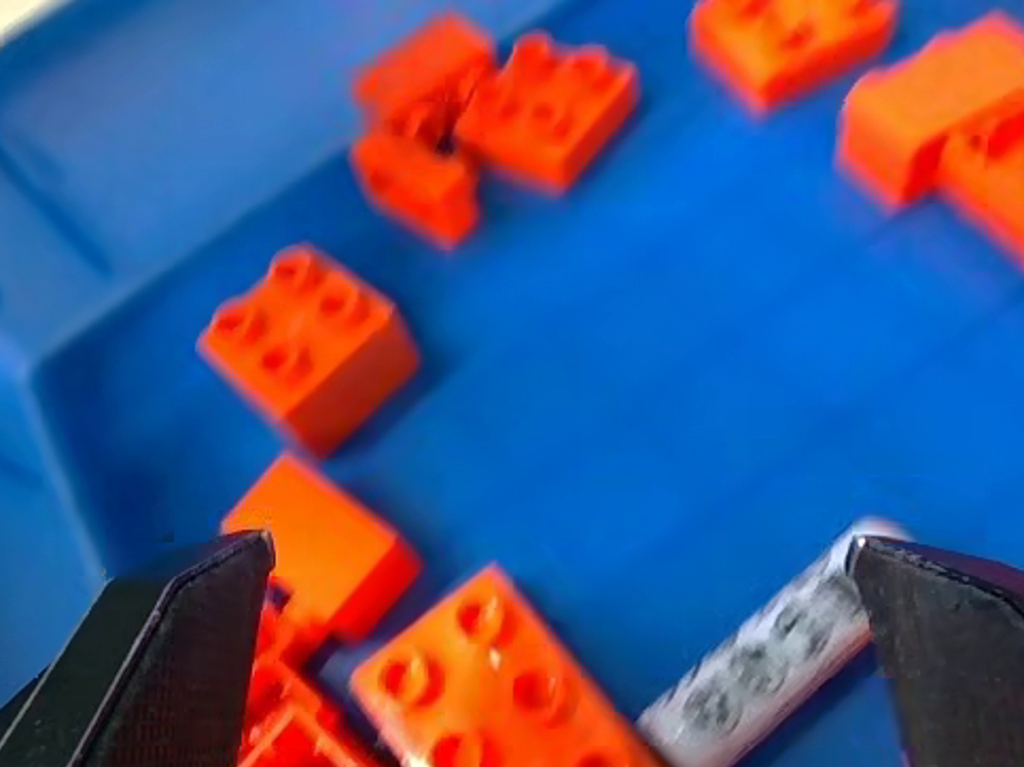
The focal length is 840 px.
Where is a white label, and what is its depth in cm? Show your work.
Position in the image: (707, 721)
Endpoints: (755, 612), (819, 685)
Size in the image = sqrt((819 - 755)^2 + (685 - 612)^2) = 97 px
Actual size: about 1.4 cm
Depth = focal length * actual size / size in the image = 840 * 1.4 / 97 = 12.1 cm
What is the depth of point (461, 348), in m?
0.174
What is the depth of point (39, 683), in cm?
6.6
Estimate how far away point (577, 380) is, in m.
0.163
